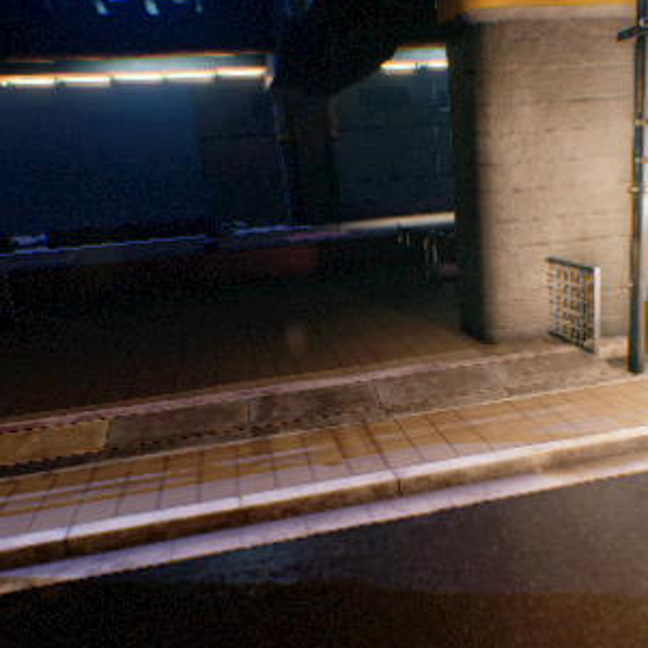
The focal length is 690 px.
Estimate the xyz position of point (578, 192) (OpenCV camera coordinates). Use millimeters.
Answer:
(3791, -1900, 9982)

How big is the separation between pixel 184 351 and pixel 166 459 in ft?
14.6

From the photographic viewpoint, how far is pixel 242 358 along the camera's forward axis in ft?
36.6

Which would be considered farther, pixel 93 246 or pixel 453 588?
pixel 93 246

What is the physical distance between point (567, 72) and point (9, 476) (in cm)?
872

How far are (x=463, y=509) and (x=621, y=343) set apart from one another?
463cm

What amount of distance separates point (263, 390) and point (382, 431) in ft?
6.39

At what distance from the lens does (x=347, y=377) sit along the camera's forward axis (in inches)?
363

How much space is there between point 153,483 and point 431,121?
47.9 meters

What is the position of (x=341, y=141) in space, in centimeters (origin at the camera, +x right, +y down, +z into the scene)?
(160, -1269, 5059)

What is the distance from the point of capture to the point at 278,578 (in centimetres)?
545

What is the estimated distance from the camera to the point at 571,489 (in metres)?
6.24

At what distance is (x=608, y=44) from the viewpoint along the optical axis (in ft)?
31.6

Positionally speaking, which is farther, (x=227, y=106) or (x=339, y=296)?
(x=227, y=106)

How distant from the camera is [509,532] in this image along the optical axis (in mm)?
5635

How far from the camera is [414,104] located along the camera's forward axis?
50766mm

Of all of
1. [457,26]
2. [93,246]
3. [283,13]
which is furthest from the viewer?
[93,246]

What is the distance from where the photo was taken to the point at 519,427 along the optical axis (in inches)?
291

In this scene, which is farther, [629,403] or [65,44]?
[65,44]

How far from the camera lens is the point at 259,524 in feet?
20.9

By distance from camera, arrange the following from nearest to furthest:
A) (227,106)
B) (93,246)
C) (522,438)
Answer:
(522,438), (93,246), (227,106)

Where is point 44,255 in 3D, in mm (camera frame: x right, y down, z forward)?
(-13125, -3045, 35644)

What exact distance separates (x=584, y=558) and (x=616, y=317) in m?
6.25
